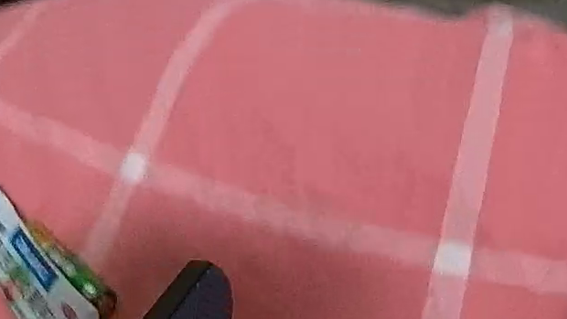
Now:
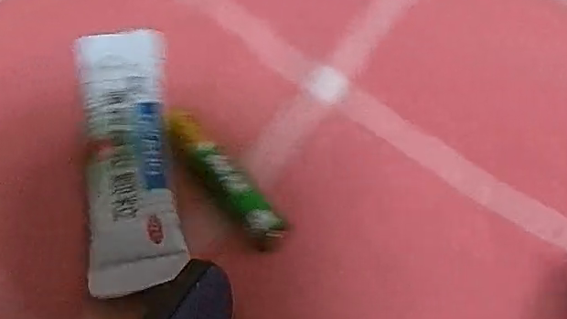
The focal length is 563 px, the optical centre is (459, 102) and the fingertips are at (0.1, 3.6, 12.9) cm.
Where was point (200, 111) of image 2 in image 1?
[47, 223]
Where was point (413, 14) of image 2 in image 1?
[196, 77]
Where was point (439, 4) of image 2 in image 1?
[219, 59]
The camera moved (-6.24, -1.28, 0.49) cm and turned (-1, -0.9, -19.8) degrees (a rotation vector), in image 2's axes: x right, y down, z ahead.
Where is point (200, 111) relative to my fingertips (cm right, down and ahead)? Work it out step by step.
Match in image 1: (47, 223)
Lens distortion: too large to triangulate
Depth ≈ 12.8 cm
Right of the camera ≈ -6.4 cm
Down from the camera ≈ 0.2 cm
From the fingertips = (right, down, depth) - fingertips = (-6.4, 0.2, 12.8) - (0.1, 3.6, 12.9) = (-6.5, -3.4, -0.1) cm
If I closed now, would that point be between the fingertips? no
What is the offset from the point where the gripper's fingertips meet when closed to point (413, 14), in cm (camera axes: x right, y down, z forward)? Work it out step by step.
Match in image 1: (196, 77)
Lens distortion: too large to triangulate
Depth ≈ 17.0 cm
Right of the camera = (x - centre x) · depth / focal length = (413 - 459) · 17.0 / 563 = -1.4 cm
Down from the camera = (y - centre y) · depth / focal length = (14 - 102) · 17.0 / 563 = -2.7 cm
From the fingertips = (right, down, depth) - fingertips = (-1.4, -2.7, 17.0) - (0.1, 3.6, 12.9) = (-1.5, -6.3, 4.1) cm
If I closed now, would that point be between the fingertips? no
